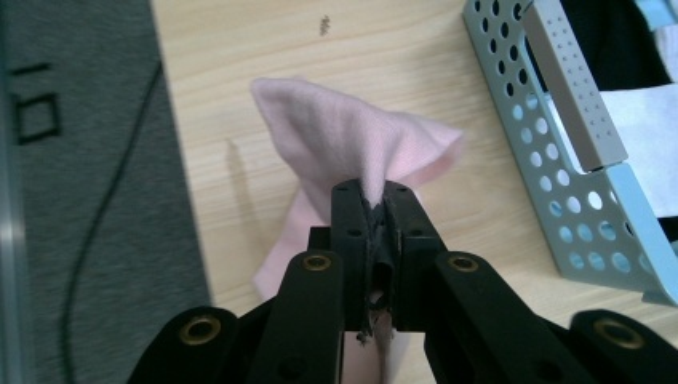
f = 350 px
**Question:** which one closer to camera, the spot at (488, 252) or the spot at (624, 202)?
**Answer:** the spot at (624, 202)

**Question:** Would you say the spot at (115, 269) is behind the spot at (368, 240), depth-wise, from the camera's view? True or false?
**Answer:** true

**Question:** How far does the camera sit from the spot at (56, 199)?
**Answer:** 0.829 m

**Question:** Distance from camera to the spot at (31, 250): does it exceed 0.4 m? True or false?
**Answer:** true

